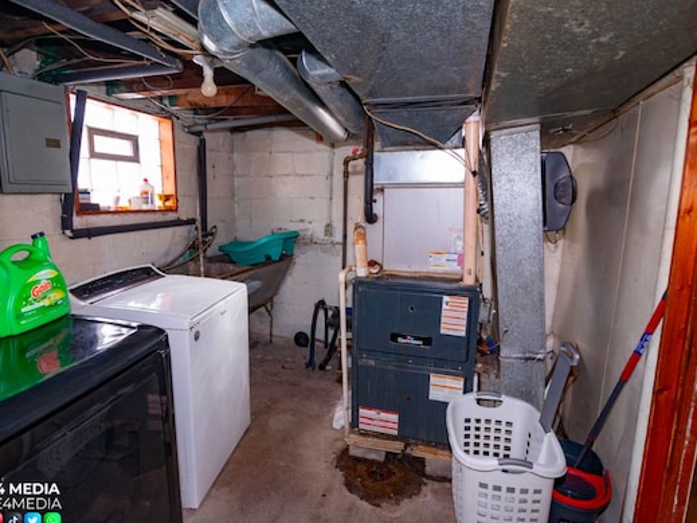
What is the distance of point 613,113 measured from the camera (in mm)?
1801

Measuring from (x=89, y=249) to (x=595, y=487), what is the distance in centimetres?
300

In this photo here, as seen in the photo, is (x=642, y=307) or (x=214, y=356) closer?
(x=642, y=307)

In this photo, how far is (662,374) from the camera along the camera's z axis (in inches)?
53.0

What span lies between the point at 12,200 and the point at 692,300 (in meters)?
3.06

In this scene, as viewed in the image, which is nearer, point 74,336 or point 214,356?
point 74,336

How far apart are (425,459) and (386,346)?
2.39 feet

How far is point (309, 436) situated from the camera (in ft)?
7.67

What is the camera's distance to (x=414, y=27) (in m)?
0.97

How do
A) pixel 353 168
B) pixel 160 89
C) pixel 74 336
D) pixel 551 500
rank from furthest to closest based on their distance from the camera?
1. pixel 353 168
2. pixel 160 89
3. pixel 551 500
4. pixel 74 336

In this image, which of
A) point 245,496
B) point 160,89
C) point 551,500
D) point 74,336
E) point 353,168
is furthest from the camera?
point 353,168

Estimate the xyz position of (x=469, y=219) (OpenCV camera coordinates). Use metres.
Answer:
(0.66, -0.23, 1.93)

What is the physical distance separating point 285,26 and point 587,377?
2.28 meters

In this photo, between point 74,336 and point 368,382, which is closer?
point 74,336

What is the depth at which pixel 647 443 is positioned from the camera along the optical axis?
1.38 m

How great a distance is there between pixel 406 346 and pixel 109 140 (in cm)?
240

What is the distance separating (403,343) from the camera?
2.03 meters

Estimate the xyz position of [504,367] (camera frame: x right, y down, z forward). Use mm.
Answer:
(862, 584, 1988)

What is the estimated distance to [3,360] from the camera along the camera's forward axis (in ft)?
3.64

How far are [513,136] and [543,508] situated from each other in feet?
5.45

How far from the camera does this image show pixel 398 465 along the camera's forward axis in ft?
6.85

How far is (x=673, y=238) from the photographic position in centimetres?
130

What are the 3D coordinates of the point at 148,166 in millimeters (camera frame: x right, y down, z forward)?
(-1566, -750, 2782)
